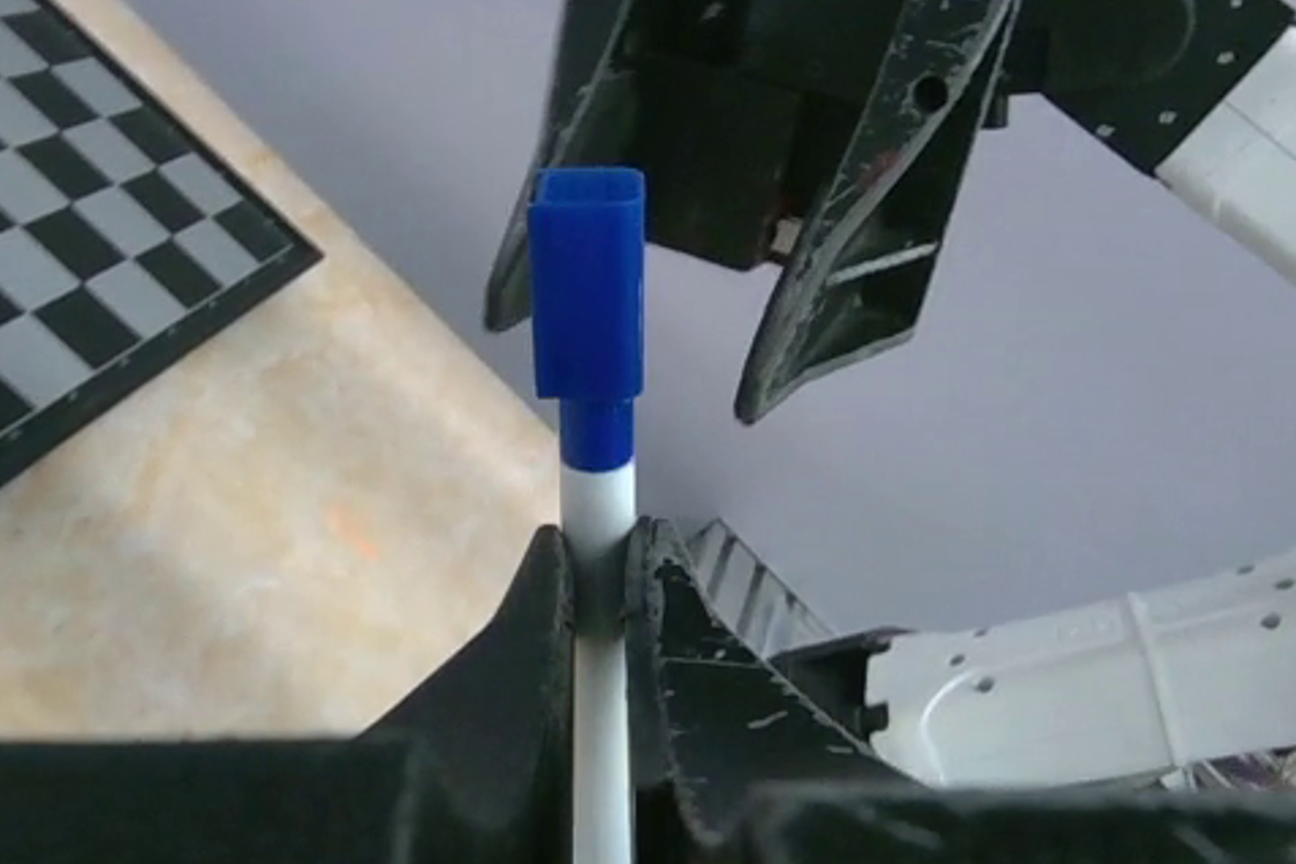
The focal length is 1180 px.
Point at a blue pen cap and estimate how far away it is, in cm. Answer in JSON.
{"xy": [588, 213], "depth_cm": 12.1}
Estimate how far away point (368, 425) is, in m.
0.621
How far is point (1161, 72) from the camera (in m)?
0.321
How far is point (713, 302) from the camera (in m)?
0.764
